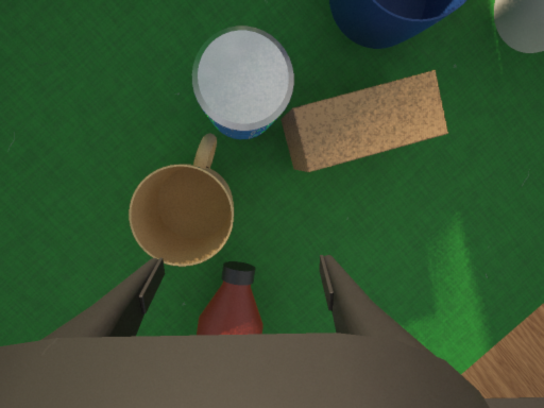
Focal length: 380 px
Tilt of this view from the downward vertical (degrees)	8
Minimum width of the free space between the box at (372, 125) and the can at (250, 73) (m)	0.007
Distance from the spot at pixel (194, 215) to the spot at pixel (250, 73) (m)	0.167
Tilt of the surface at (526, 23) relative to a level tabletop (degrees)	85
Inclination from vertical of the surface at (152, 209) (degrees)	2
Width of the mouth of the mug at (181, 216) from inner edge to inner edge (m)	0.073
